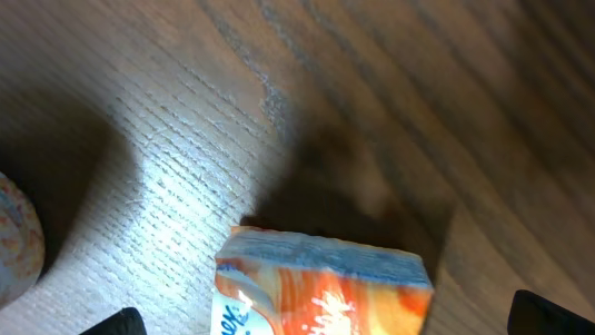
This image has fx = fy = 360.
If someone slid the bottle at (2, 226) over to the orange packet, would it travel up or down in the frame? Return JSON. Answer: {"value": "down"}
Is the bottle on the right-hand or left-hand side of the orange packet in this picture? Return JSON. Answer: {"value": "left"}
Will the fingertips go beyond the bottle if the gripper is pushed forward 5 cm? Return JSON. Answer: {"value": true}
